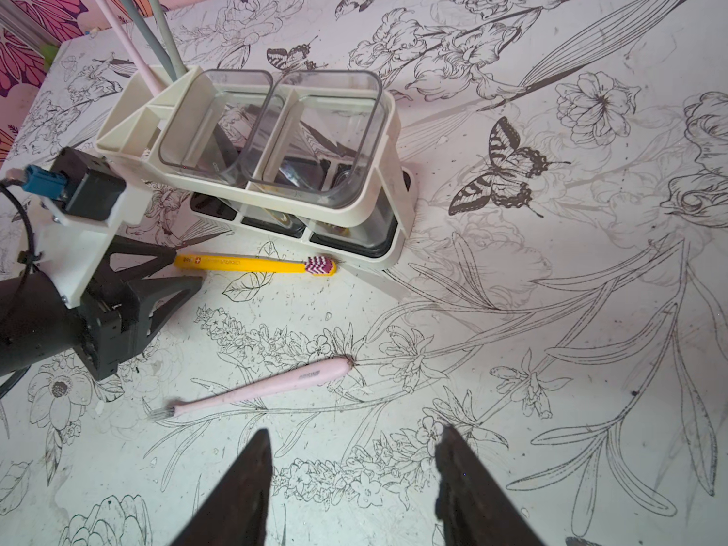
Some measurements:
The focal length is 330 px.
Query: fingers to the toothbrush at (x=321, y=371) how far
Roughly is fine.
Result: 16 centimeters
